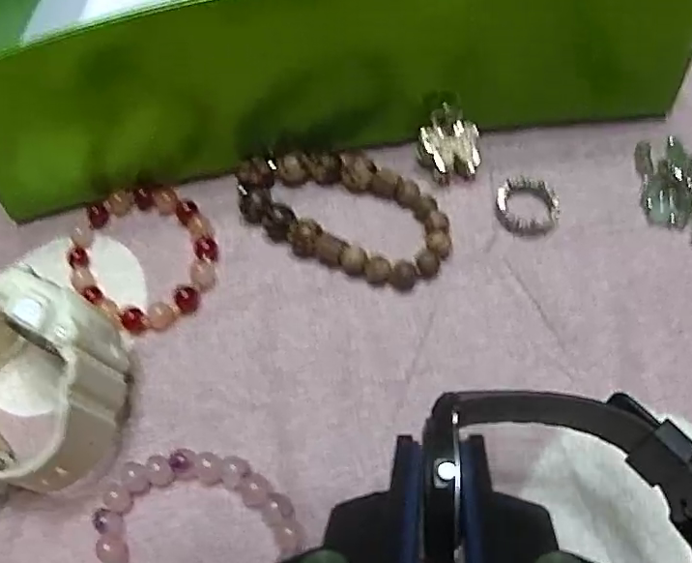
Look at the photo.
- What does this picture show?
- Beaded bracelets, a ring and other small accessories are laid out on a pale pink cloth beside a green box, with black gripper parts at the bottom edge.
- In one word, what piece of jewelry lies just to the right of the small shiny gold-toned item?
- Ring
- I'm trying to figure out if the point at pixel (668, 471) or the point at (503, 521) is closer to the camera. Which?
- the point at (503, 521)
- Need depth of the gold flower brooch at pixel (451, 140) from the camera.
- 200 mm
- distance from the gold flower brooch at pixel (451, 140) to the open green box at pixel (338, 73)?
- 46 mm
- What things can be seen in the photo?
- There are three beaded bracelets, a ring, a shiny gold-toned item, a clear greenish item, an off-white watch-like band and a green box.
